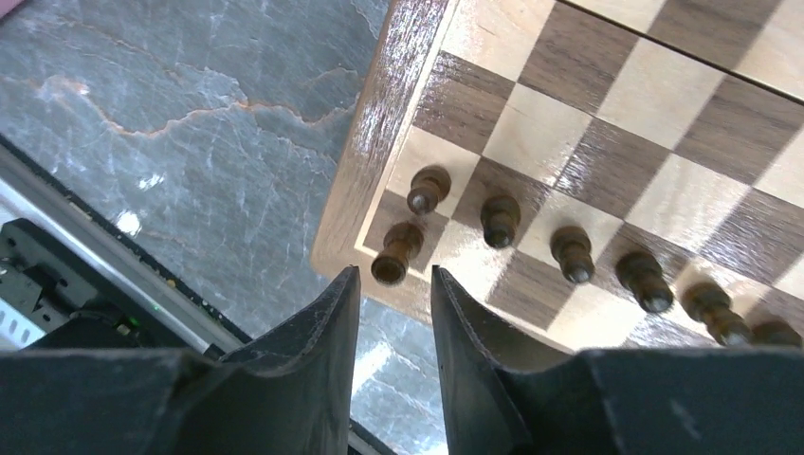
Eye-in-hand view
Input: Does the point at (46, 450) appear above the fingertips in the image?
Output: no
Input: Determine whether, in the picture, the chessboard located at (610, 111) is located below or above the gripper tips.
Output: above
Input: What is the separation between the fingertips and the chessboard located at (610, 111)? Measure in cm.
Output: 9.8
